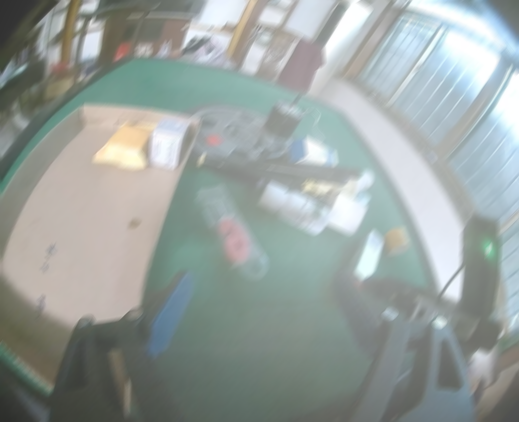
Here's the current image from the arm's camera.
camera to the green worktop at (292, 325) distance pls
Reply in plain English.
Maybe 16.2 cm.
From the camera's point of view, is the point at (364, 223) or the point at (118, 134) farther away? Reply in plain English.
I think the point at (364, 223).
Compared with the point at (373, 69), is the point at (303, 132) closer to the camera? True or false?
true
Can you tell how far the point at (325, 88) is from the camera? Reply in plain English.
I'd say 163.7 cm.
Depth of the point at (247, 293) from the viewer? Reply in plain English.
The point at (247, 293) sits about 16.6 cm away.
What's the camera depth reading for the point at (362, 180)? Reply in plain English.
28.6 cm.
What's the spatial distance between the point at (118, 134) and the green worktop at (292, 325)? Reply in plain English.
Roughly 26.9 cm.
